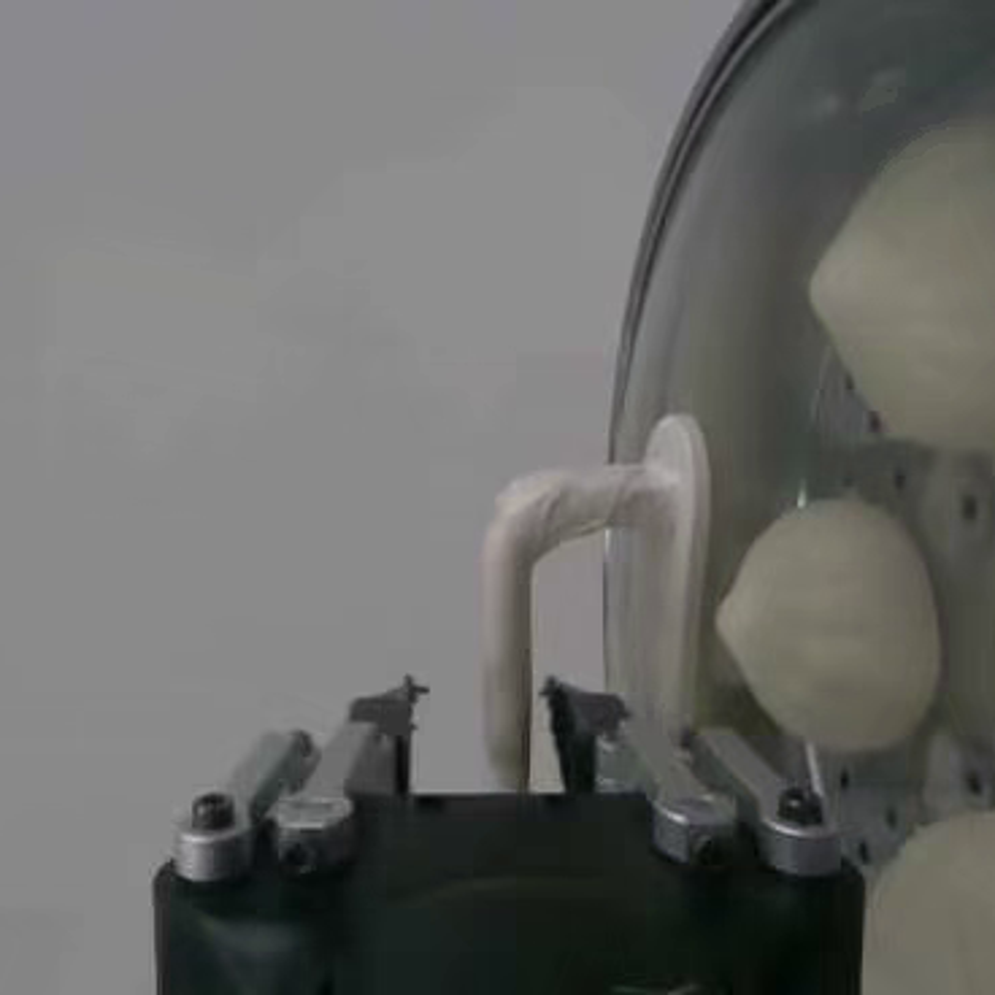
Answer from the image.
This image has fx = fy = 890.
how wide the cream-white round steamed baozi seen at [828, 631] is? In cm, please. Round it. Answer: Approximately 6 cm.
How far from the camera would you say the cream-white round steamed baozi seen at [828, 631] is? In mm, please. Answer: Approximately 249 mm.
